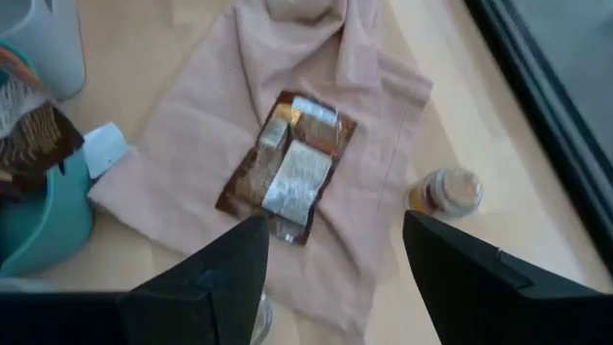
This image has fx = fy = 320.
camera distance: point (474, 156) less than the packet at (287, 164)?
No
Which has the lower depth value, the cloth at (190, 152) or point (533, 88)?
cloth at (190, 152)
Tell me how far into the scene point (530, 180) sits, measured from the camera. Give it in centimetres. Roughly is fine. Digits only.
31
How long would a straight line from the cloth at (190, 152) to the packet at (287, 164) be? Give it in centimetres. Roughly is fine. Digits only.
8
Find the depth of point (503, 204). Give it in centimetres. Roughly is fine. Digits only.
30
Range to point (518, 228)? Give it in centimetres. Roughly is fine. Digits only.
29
